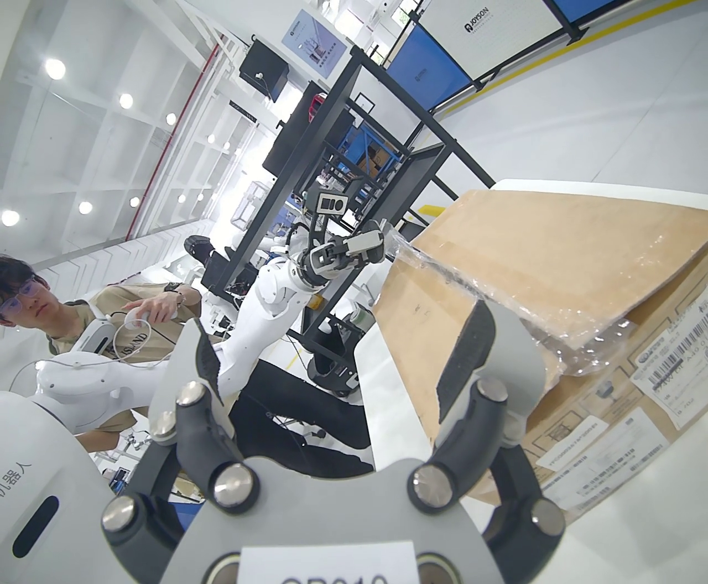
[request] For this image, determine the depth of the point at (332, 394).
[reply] Approximately 161.3 cm
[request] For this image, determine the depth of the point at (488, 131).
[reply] Approximately 214.4 cm
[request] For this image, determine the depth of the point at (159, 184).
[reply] Approximately 452.1 cm
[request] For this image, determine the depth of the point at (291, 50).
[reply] Approximately 322.5 cm
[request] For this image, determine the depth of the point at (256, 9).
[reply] Approximately 291.2 cm
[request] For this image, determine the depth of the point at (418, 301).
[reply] Approximately 32.1 cm
